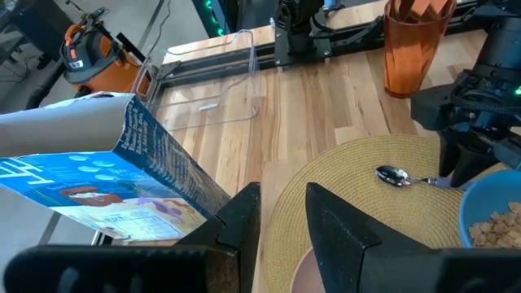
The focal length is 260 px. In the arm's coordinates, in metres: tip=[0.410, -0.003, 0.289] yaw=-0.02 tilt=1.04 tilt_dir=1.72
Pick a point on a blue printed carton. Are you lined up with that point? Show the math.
Blue printed carton: at (122, 178)
Going straight down, the gripper lands: below the image
Gap right in the image ≈ -0.179 m
Gap up in the image ≈ 0.084 m
Image right, in the arm's axes = (cos(yaw), sin(yaw)) = (cos(-0.02), sin(-0.02)) = (1.000, -0.020)
Image up, in the arm's axes = (-sin(yaw), cos(yaw)) = (0.020, 1.000)
Move = gap right * image right + gap up * image up = -0.179 * (1.000, -0.020) + 0.084 * (0.020, 1.000) = (-0.177, 0.088) m
Goal = tip + move = (0.410, -0.003) + (-0.177, 0.088) = (0.233, 0.085) m
Distance to move = sqrt((-0.177)^2 + 0.088^2) = 0.198 m
Lined up (within 0.02 m)? 0.198 >= 0.02, so no
